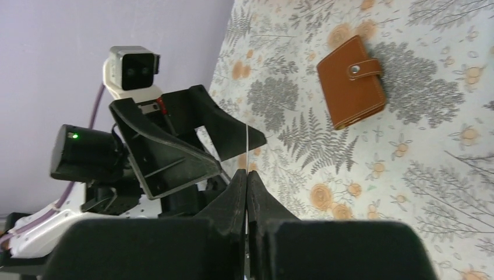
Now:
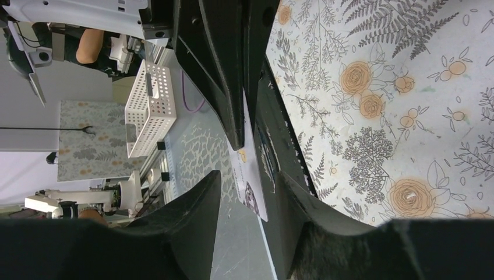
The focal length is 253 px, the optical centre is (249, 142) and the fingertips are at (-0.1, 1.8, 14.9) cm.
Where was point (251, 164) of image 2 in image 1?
out of view
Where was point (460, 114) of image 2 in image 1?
[400, 197]
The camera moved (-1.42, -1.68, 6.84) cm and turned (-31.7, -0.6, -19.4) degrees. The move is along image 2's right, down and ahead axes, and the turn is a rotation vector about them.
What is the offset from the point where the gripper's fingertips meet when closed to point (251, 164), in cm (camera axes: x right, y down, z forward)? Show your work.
In image 1: out of view, so can't triangulate
Estimated depth ≈ 16.1 cm
Right of the camera = (x − centre x) × depth ÷ focal length = (251 − 249) × 16.1 ÷ 253 = 0.1 cm
Down from the camera = (y − centre y) × depth ÷ focal length = (164 − 142) × 16.1 ÷ 253 = 1.4 cm
From the fingertips = (right, down, depth) − fingertips = (0.1, 1.4, 16.1) − (-0.1, 1.8, 14.9) = (0.2, -0.4, 1.2) cm
Is that point where the fingertips would close? maybe
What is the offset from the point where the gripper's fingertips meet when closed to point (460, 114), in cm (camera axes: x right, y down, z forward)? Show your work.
In image 1: (400, 197)
Lens distortion: small
Corrected for the turn = (400, 197) rotated by (31.7, 0.6, 19.4) degrees = (398, 104)
Parallax in x = 398 − 460 = -62 px
Pixels from centre = 398 − 249 = 149 px
Depth = (focal length × move right − pixels from centre × move ahead) ÷ parallax = (253 × (-1.42) − 149 × 6.84) ÷ (-62) = (-359.26 − 1019.16) ÷ (-62) = -1378.42 ÷ (-62) = 22.2 cm
Right of the camera ≈ 18.8 cm
Down from the camera ≈ -2.6 cm
From the fingertips = (right, down, depth) − fingertips = (18.8, -2.6, 22.2) − (-0.1, 1.8, 14.9) = (18.9, -4.4, 7.3) cm
Is that point where the fingertips would close? no
